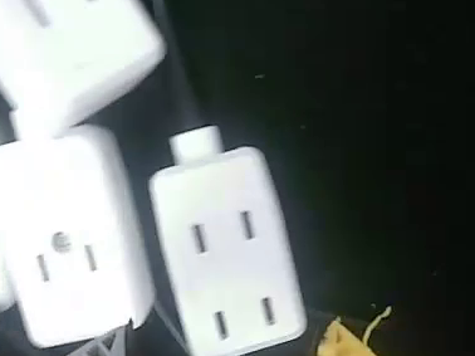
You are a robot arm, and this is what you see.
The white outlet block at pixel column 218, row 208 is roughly 2.9 centimetres across.
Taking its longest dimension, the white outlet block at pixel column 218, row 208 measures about 5.7 centimetres.
